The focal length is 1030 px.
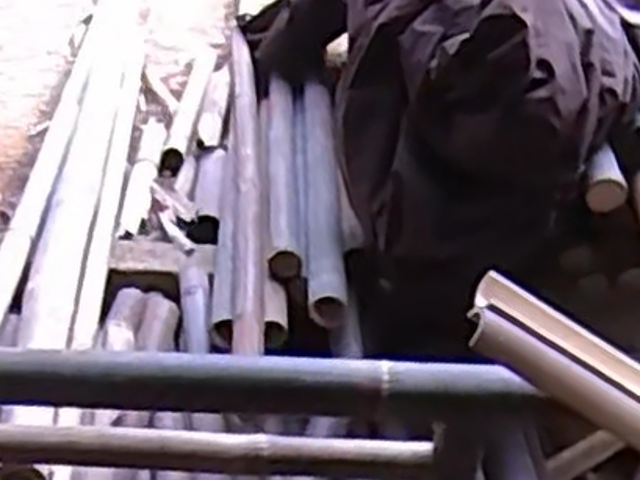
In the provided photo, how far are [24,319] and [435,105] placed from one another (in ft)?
2.583

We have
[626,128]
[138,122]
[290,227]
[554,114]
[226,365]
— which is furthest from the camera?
[138,122]

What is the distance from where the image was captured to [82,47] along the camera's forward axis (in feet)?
8.335

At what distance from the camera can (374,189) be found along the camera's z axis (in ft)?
5.738

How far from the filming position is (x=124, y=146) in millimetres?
2271

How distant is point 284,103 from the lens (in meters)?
2.352

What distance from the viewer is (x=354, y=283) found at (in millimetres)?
1858

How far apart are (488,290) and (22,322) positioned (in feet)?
3.045

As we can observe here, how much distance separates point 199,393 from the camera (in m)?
1.197

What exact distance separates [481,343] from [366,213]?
2.134ft

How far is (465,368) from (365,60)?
68.2 centimetres

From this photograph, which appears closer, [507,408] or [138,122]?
[507,408]

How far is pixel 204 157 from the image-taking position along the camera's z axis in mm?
2221

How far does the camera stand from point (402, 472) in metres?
1.313

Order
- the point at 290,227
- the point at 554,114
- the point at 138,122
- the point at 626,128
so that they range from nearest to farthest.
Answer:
the point at 554,114 → the point at 626,128 → the point at 290,227 → the point at 138,122

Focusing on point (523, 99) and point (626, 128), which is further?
point (626, 128)

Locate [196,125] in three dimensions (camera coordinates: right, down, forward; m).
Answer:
(-0.278, -0.258, 2.304)

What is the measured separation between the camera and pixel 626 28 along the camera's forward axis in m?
1.696

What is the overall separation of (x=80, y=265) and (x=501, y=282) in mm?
951

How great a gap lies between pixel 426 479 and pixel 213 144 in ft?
3.808

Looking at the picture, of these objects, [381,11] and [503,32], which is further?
[381,11]

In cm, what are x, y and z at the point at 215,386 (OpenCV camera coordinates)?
(-12.2, 16.9, 119.8)

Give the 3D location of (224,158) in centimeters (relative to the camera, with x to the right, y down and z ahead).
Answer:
(-20.7, -17.7, 222.2)
